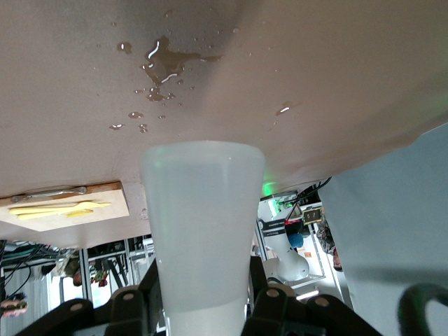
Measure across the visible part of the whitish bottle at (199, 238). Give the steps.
Real size ≈ 5.2 cm
Opposite edges: (152, 238), (252, 238)
Apparent size = 252 − 152 = 100 px
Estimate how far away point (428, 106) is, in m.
0.52
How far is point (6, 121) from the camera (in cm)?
26.0
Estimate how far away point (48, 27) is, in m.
0.17
